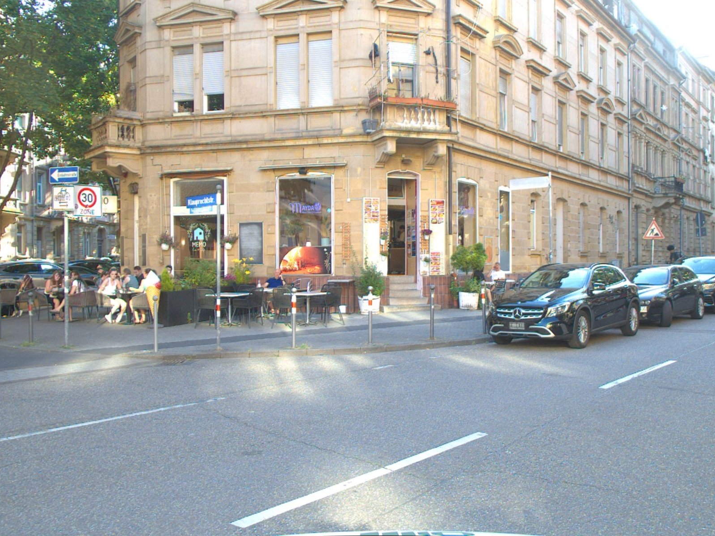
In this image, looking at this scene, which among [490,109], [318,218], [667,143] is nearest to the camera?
[490,109]

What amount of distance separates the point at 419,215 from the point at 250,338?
7796 mm

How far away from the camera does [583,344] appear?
1301cm

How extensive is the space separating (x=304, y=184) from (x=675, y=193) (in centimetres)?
2659

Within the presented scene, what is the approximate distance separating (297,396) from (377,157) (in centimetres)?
1251

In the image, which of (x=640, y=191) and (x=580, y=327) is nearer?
(x=580, y=327)

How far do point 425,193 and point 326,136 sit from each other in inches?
127

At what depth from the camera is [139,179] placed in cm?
2296

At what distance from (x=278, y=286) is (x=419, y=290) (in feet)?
13.3

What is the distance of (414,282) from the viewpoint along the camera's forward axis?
21.1m

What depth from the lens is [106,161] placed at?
23459 mm

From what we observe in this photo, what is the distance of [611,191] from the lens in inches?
1362

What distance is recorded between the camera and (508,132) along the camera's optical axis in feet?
82.7

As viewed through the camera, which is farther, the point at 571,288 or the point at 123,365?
the point at 571,288

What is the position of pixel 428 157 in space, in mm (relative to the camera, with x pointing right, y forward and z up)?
(2039, 20715, 3043)

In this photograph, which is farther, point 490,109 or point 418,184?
point 490,109

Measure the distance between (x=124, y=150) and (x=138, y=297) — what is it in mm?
6326

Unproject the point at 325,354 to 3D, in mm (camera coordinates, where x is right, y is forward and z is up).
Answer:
(-568, 13047, -1490)

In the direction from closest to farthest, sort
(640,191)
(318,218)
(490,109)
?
1. (490,109)
2. (318,218)
3. (640,191)

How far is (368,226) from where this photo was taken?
66.5 ft

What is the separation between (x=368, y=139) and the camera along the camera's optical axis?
20.1 m

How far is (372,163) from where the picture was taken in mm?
20348

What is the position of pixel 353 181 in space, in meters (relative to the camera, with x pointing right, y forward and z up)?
(-0.11, 20.37, 2.34)
